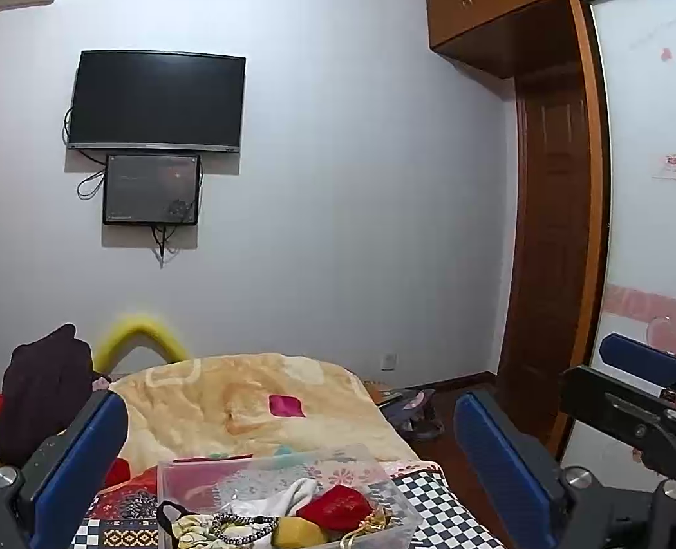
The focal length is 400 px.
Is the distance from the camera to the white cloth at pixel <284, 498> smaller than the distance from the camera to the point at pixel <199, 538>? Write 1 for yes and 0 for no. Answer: 0
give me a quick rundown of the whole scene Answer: It's a bedroom with a bed in front of a pale wall that has two dark screens mounted on it. A clear plastic container of small items, including beads and fabric pieces, sits on the bed between blue-padded gripper jaws. A brown wooden door is on the right.
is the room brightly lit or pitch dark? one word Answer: Bright
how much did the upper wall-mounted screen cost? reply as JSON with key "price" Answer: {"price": "can't tell from the photo"}
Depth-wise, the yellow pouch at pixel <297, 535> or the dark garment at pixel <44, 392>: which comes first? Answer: The yellow pouch.
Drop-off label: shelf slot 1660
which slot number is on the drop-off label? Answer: The label says shelf slot 1660.
